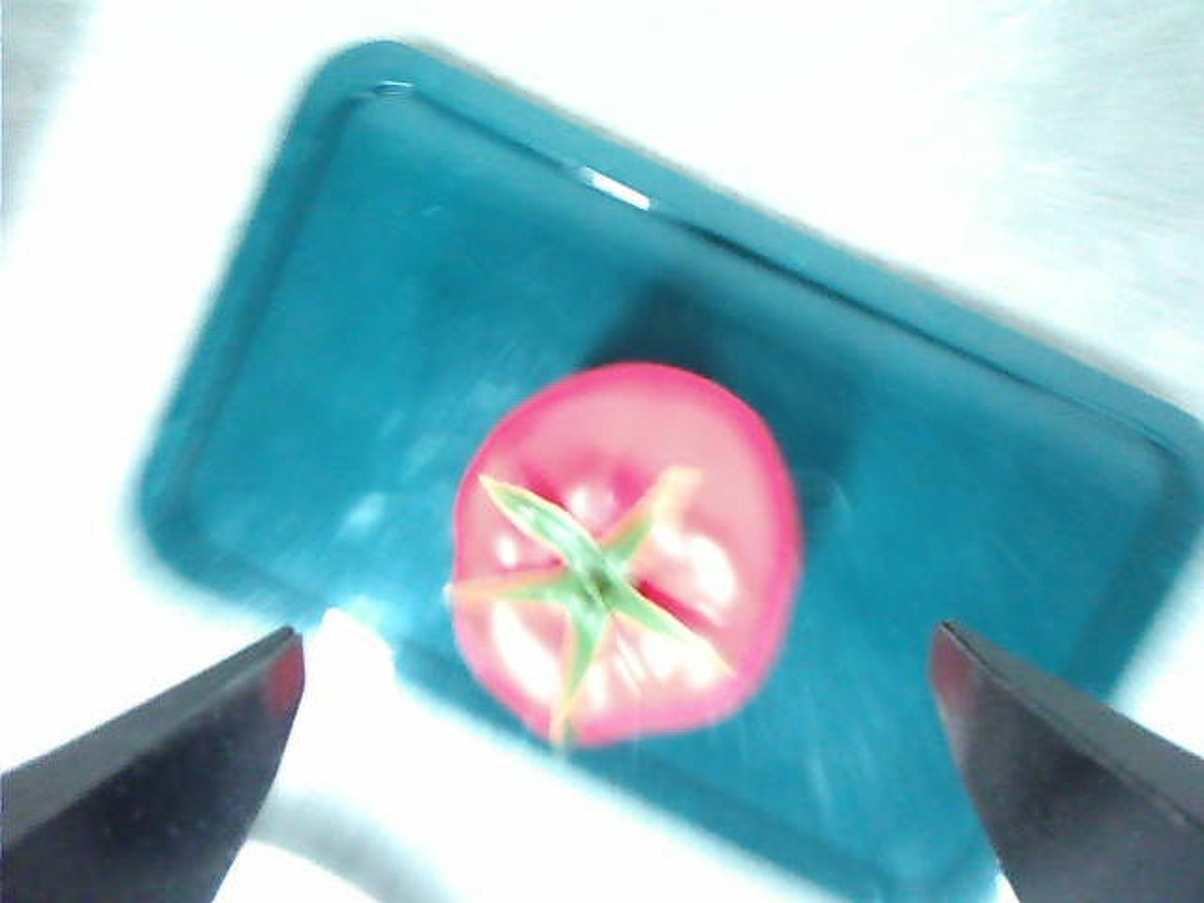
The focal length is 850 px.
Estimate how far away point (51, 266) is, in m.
0.242
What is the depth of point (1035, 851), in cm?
9.7
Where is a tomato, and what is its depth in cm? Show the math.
Pixel: (629, 531)
Edges: (592, 370), (654, 732)
Apparent size = √((654 - 592)² + (732 - 370)²) = 367 px
Physical size ≈ 7.9 cm
Distance from the camera = focal length · physical size / apparent size = 850 · 7.9 / 367 = 18.3 cm
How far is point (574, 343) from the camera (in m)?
0.235
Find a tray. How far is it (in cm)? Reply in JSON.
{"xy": [454, 249], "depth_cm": 23.4}
